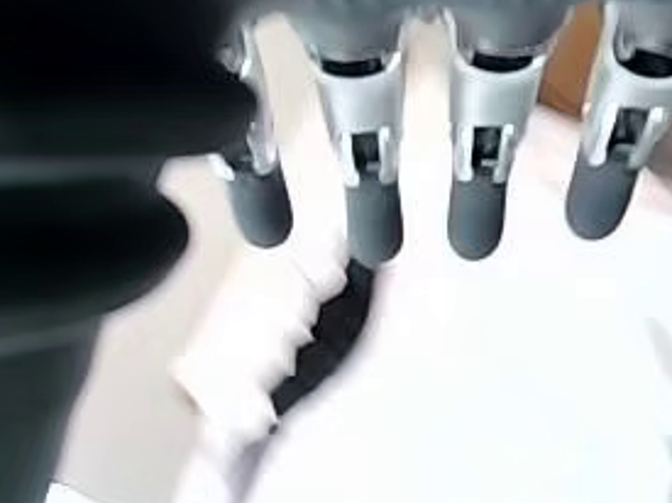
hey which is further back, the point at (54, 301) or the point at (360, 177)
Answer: The point at (360, 177) is more distant.
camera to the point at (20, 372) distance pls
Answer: 7.3 cm or so.
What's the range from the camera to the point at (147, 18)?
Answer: Maybe 6.7 cm.
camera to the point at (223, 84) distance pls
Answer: The depth is 7.3 cm.
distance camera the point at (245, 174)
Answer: The depth is 16.3 cm.
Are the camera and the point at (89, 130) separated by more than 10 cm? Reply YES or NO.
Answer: NO
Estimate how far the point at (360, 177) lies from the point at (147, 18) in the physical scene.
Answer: Roughly 10.7 cm.
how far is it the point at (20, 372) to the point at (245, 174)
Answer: They're about 9.5 cm apart.
